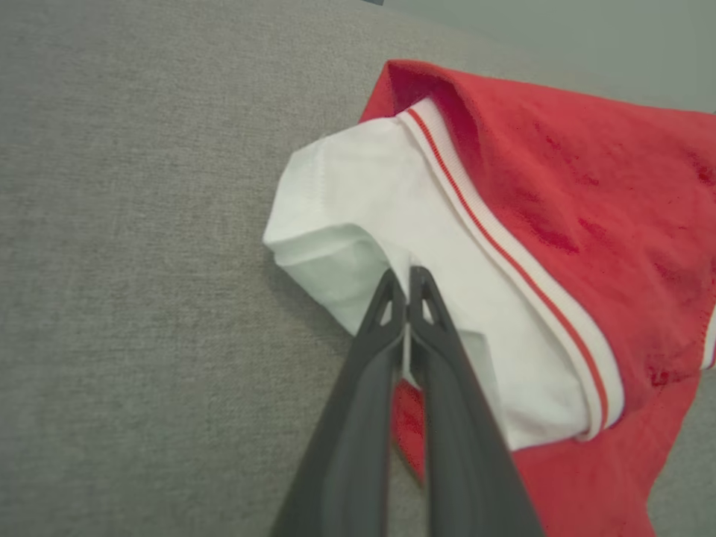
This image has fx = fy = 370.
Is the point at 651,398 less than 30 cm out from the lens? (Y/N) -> Y
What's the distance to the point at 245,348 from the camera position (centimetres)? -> Maybe 12 cm.
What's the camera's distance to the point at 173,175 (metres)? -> Close to 0.15 m.
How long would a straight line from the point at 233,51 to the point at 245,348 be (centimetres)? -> Roughly 17 cm in a straight line.
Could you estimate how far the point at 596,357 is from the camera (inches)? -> Around 5 in.
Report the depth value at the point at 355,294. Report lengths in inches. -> 5 in.
